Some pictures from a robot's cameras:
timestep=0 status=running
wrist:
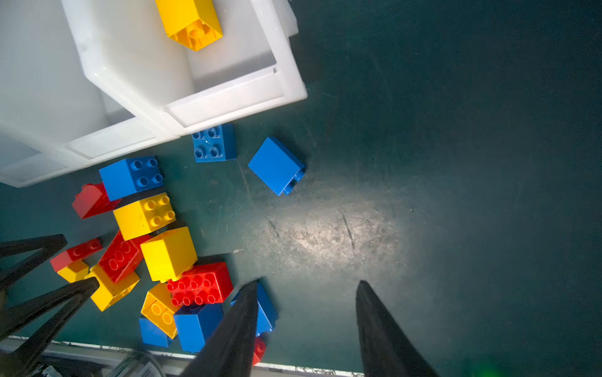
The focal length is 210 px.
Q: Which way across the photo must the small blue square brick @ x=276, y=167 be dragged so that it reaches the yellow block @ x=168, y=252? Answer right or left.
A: left
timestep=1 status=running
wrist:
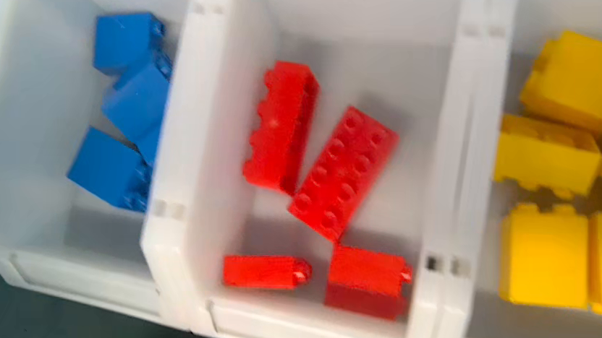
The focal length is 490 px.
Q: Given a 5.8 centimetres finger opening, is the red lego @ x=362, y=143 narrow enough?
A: yes
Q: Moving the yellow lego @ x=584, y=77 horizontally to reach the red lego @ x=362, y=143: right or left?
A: left
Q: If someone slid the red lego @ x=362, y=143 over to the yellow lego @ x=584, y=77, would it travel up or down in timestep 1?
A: up
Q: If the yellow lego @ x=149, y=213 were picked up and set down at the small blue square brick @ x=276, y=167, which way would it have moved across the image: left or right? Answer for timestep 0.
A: right
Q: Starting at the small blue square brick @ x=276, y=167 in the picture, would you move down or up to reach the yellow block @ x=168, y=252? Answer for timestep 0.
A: down
